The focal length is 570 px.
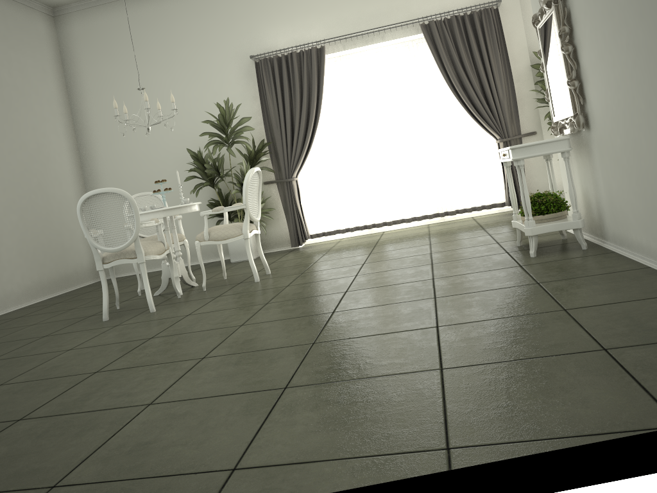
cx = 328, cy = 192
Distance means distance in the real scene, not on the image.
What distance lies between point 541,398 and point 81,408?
6.18 feet

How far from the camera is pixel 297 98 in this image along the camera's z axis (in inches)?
292

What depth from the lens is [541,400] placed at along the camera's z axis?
172cm

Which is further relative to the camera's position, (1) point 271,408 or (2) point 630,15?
(2) point 630,15

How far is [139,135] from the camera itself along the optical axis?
8.12 m

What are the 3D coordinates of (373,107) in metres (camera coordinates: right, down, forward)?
(0.60, -1.12, 7.45)

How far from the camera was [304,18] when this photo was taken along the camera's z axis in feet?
25.1

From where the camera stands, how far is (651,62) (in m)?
2.72

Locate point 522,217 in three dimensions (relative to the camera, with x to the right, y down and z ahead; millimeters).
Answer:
(1469, 184, 4287)

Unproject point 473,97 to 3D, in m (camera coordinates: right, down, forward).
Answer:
(1.80, -1.18, 7.05)

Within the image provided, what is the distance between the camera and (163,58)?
8.01 metres

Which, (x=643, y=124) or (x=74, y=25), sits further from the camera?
(x=74, y=25)

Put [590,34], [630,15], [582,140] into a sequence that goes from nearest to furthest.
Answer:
[630,15] < [590,34] < [582,140]

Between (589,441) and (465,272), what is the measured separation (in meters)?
2.50

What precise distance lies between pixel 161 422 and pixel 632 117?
2.78 m

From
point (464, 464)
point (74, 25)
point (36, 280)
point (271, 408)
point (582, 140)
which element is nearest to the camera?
point (464, 464)

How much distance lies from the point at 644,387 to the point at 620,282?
4.45ft

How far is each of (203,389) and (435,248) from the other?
330 cm

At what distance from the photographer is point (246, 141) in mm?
7856

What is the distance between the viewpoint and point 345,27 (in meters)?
7.56

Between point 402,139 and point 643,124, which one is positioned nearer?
point 643,124

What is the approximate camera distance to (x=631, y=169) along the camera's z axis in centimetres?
323

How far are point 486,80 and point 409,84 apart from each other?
3.15 feet
